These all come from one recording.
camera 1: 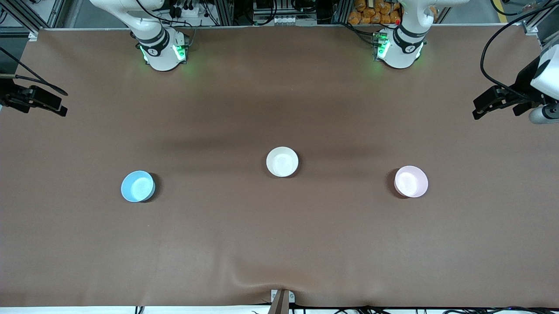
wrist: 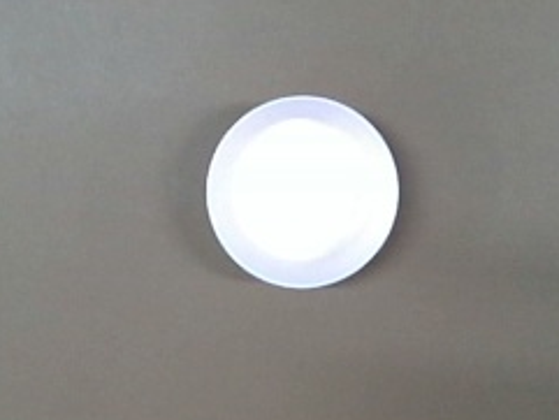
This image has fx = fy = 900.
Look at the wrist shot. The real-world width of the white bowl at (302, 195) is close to 5.0 inches.
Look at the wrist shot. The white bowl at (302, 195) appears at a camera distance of 23.6 inches.
